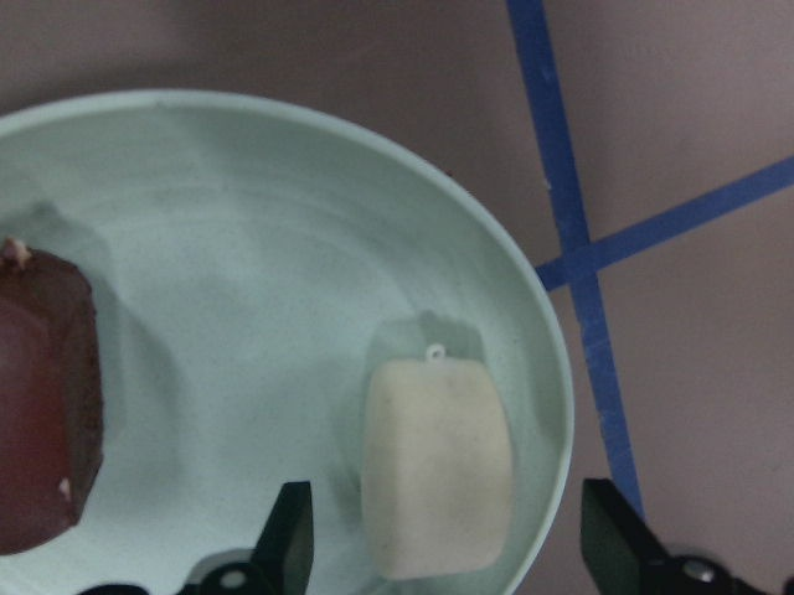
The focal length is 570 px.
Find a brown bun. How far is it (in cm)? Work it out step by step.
Pixel: (44, 398)
Endpoints: (52, 254), (52, 539)
Size in the image = 539 - 254 = 285 px
Physical size ≈ 6.3 cm
Distance from the camera = focal length × physical size / size in the image = 570 × 6.3 / 285 = 12.6 cm
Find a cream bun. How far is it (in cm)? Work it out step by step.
Pixel: (436, 469)
Endpoints: (362, 462), (512, 462)
Size in the image = 512 - 362 = 150 px
Physical size ≈ 4.1 cm
Distance from the camera = focal length × physical size / size in the image = 570 × 4.1 / 150 = 15.6 cm
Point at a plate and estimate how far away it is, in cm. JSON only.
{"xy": [248, 222], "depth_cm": 14.7}
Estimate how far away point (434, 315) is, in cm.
16.8
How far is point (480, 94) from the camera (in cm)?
15.5
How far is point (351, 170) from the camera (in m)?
0.137
